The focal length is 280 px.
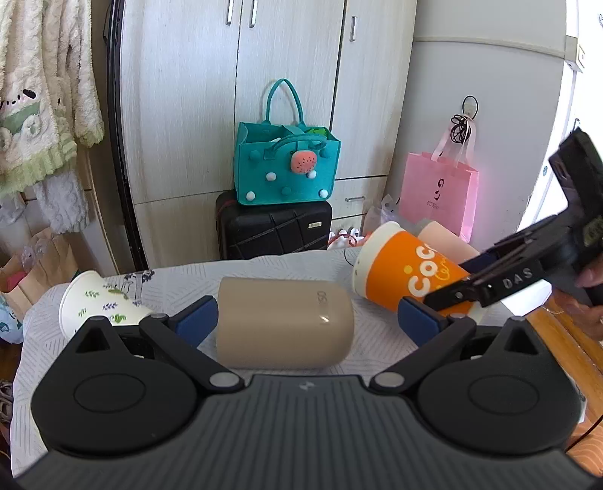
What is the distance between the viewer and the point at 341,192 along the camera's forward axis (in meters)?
1.159

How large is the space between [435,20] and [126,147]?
3.989 feet

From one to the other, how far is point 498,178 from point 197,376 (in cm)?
94.2

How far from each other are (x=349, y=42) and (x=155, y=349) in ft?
3.421

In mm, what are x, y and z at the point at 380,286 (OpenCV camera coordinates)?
(72, 51, 259)

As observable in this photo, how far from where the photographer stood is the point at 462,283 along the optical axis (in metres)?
0.182

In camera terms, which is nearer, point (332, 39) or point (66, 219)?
point (66, 219)

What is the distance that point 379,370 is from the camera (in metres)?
0.232

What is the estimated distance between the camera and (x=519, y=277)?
5.53 inches

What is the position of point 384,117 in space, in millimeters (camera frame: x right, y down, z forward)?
(325, -471, 1052)

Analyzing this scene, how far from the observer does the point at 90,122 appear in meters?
0.543

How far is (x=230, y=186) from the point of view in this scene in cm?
92.0

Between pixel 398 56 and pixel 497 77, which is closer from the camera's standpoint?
pixel 497 77

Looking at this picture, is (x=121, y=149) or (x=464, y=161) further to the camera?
(x=464, y=161)

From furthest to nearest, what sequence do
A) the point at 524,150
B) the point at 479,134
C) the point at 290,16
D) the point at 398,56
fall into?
the point at 398,56
the point at 479,134
the point at 290,16
the point at 524,150

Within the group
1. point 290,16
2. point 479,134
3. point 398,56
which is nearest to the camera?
point 290,16

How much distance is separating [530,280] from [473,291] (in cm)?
4.4

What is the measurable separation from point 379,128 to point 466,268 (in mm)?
947

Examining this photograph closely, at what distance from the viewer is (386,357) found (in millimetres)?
245

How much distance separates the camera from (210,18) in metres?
0.598

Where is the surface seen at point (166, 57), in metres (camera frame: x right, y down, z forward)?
(-0.389, -0.494, 0.610)

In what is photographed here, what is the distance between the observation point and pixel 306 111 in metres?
0.896

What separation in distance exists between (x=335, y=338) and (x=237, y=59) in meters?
0.813
